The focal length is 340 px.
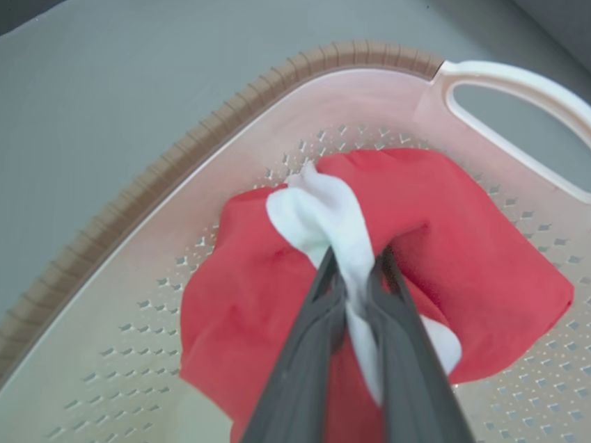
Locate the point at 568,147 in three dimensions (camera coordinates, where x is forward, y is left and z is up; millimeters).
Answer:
(300, -270, 75)

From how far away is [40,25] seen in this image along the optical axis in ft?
1.041

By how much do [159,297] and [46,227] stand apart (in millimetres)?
152

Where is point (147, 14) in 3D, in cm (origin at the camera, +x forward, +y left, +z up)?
(32.6, 13.3, 18.8)

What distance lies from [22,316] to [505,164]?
191 millimetres

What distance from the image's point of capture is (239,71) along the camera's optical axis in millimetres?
314

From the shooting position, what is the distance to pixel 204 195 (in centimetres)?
15.8

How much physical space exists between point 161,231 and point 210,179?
1.15 inches

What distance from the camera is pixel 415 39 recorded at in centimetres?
32.7

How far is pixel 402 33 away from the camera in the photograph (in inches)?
13.08

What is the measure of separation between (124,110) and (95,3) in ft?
0.390

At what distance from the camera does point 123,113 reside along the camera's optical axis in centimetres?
29.6

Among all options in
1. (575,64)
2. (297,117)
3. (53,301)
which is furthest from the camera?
(575,64)

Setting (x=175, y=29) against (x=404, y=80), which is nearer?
(x=404, y=80)

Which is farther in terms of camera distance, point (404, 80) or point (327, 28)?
point (327, 28)

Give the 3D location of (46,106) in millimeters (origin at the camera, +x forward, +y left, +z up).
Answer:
(294, 195, 92)

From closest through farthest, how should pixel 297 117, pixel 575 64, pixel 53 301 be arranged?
pixel 53 301 < pixel 297 117 < pixel 575 64

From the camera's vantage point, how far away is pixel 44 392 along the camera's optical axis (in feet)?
0.465

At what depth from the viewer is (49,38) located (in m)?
0.313

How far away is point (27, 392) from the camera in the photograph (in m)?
0.134

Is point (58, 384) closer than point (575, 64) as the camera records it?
Yes

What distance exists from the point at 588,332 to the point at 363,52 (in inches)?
6.95

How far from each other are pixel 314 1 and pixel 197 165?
0.289m
